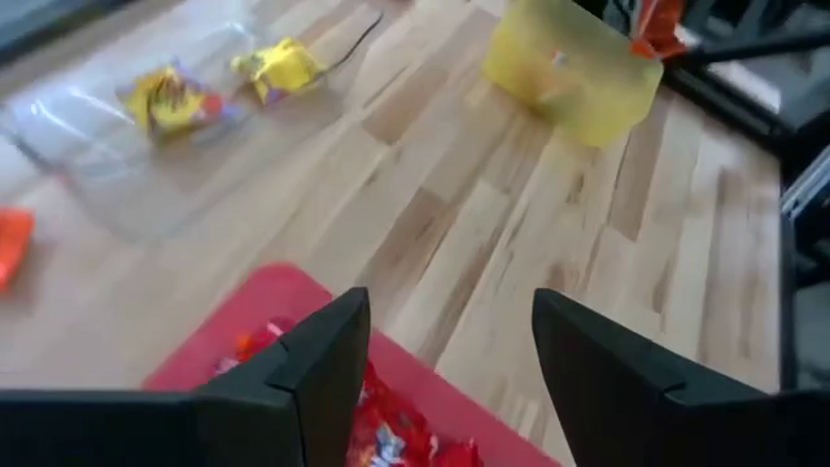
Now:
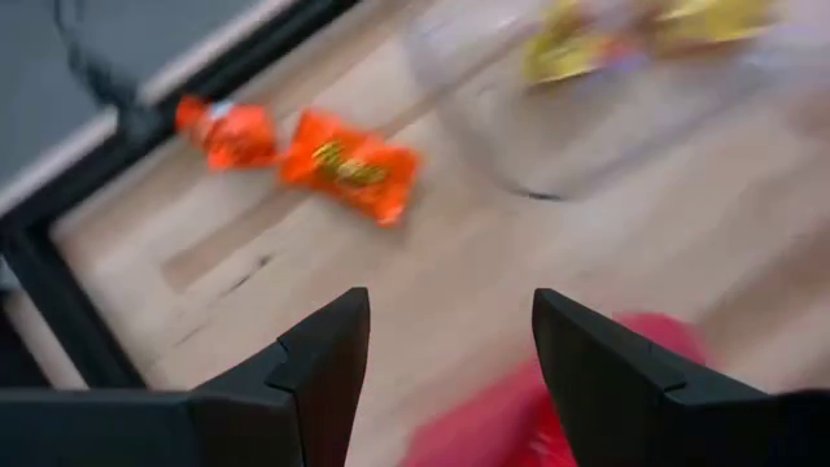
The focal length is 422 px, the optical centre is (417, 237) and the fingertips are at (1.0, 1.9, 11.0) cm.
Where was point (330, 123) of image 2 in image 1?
out of view
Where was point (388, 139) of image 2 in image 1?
out of view
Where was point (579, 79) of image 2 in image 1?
[200, 130]
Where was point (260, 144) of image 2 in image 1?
out of view
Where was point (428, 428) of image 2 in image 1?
out of view
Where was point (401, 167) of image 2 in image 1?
[18, 228]
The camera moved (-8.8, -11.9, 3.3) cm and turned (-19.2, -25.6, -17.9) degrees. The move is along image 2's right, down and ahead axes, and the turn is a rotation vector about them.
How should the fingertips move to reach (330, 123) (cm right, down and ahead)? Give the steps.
Match in image 1: out of view, so can't triangulate
Depth: about 28.8 cm
Right of the camera = (x - centre x) * depth / focal length = (330 - 417) * 28.8 / 422 = -5.9 cm
Down from the camera = (y - centre y) * depth / focal length = (123 - 237) * 28.8 / 422 = -7.8 cm
Offset = (right, down, depth) - fingertips = (-5.9, -7.8, 28.8) - (1.0, 1.9, 11.0) = (-6.9, -9.7, 17.8) cm
Between the fingers? no
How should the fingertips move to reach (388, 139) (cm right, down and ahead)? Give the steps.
Match in image 1: out of view, so can't triangulate
Depth: about 30.0 cm
Right of the camera = (x - centre x) * depth / focal length = (388 - 417) * 30.0 / 422 = -2.1 cm
Down from the camera = (y - centre y) * depth / focal length = (139 - 237) * 30.0 / 422 = -7.0 cm
Offset = (right, down, depth) - fingertips = (-2.1, -7.0, 30.0) - (1.0, 1.9, 11.0) = (-3.1, -8.9, 19.0) cm
Between the fingers? no
